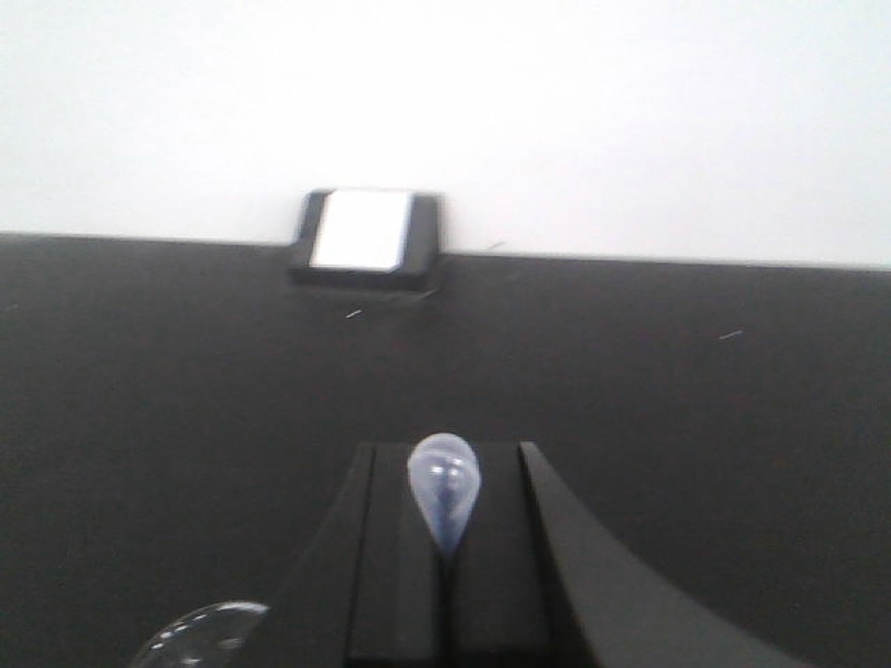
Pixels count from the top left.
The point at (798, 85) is 17.1 centimetres above the table.
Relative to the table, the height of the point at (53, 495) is 0.0 centimetres.
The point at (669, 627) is 29.3 centimetres above the table.
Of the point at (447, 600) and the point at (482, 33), the point at (447, 600) is higher.
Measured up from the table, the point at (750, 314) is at 0.0 centimetres.
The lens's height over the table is 35.9 centimetres.
